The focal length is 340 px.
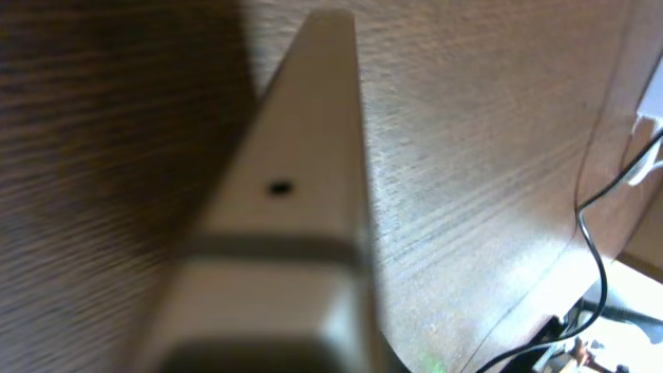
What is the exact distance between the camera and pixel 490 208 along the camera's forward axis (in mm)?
181

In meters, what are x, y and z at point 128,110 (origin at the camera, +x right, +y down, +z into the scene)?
(-0.038, -0.014, 0.064)

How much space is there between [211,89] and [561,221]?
0.299 metres

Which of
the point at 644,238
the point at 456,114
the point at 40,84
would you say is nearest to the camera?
the point at 40,84

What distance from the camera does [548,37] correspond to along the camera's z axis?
0.473 ft

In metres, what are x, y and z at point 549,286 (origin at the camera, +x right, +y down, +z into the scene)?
(0.232, 0.107, 0.360)

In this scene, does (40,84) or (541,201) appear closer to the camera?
(40,84)

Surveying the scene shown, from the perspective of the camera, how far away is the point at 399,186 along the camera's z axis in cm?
12.5

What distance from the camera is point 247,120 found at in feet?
0.257

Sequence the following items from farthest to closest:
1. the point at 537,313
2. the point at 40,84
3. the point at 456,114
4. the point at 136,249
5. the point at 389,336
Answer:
the point at 537,313, the point at 389,336, the point at 456,114, the point at 136,249, the point at 40,84

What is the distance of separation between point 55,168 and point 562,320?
0.636m

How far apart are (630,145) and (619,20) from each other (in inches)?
7.36

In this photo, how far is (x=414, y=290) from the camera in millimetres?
167

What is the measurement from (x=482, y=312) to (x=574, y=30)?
192mm

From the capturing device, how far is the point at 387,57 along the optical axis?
97 millimetres

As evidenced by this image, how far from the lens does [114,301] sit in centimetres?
7.8

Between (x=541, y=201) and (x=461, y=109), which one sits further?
(x=541, y=201)

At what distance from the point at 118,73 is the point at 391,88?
0.070 metres

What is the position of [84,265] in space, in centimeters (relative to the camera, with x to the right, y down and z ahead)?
(-5.2, 1.7, 7.1)

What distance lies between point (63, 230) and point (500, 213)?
195 millimetres

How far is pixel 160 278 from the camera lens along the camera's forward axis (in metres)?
0.083

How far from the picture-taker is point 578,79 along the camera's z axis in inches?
7.12

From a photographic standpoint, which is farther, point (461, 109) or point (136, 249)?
point (461, 109)
